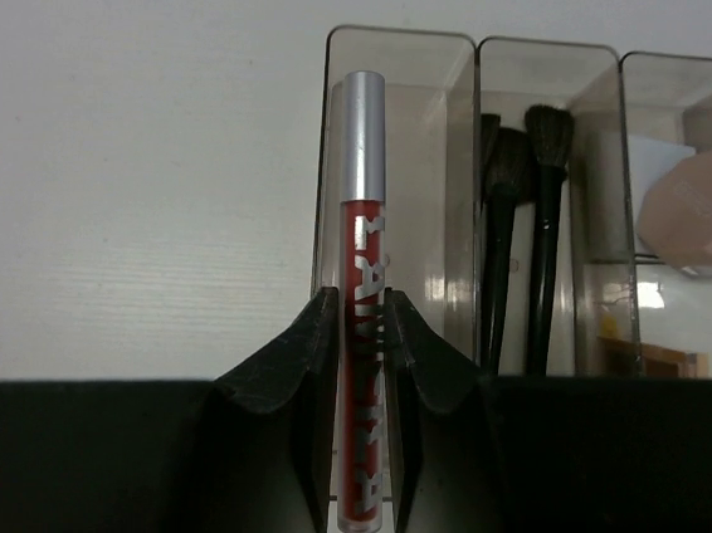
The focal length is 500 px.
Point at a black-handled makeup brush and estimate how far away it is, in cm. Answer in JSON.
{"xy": [550, 125], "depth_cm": 29.7}
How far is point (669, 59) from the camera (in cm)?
26.6
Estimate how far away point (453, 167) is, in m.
0.293
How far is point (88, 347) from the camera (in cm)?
27.2
